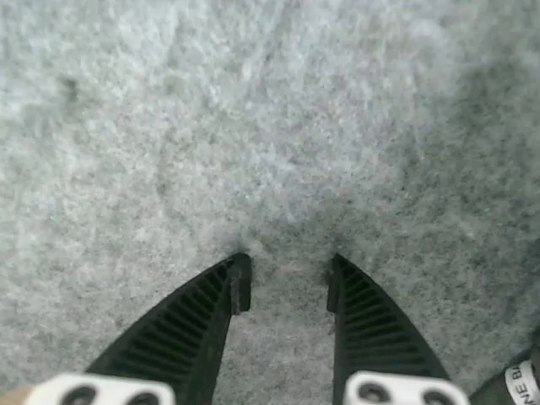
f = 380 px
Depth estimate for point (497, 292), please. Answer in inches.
4.7 inches.

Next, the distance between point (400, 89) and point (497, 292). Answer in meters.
0.073 meters.

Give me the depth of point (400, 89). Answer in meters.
0.097 meters.

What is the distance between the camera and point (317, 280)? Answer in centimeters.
11.7 centimeters.

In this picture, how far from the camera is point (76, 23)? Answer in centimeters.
8.8 centimeters.

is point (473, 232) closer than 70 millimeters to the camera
No.

